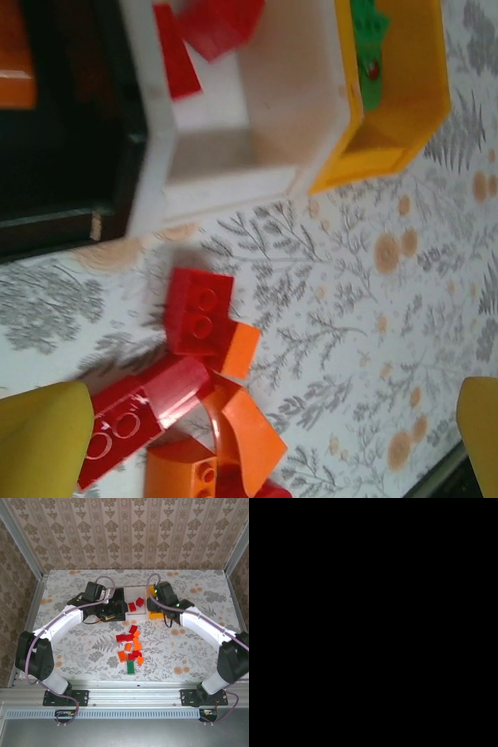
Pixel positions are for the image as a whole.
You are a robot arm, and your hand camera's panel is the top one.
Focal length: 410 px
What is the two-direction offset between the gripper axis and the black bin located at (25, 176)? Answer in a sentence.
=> Relative to where the gripper currently aims, the black bin located at (25, 176) lies 118 mm left and 19 mm up.
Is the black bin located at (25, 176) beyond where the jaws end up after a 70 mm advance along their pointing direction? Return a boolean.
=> True
